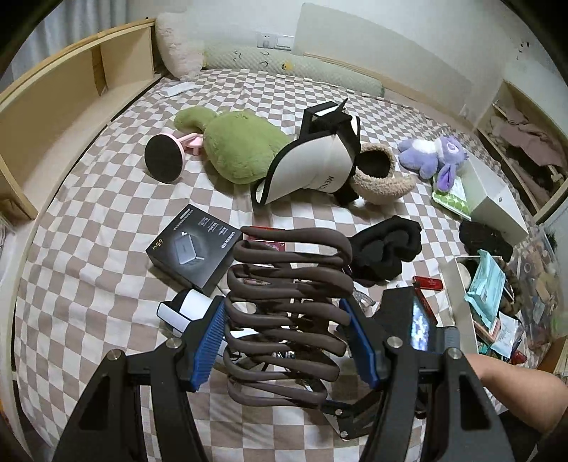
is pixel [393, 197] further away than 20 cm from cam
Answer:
Yes.
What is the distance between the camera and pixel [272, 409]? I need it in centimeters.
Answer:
21.2 cm.
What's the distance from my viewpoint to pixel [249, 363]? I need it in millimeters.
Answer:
95 mm.
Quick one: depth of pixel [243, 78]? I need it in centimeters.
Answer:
67.8 cm.
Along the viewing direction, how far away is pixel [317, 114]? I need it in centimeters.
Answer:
41.5 cm.
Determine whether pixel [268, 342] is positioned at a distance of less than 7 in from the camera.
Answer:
Yes.
